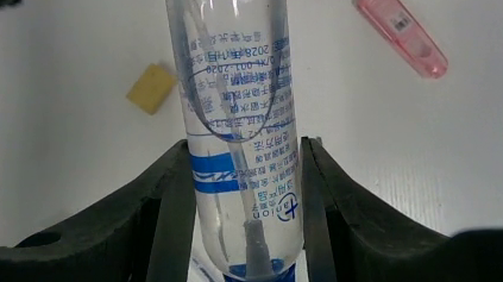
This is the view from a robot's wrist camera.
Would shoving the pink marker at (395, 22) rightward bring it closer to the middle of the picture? no
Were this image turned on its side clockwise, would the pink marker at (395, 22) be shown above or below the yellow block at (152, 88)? below
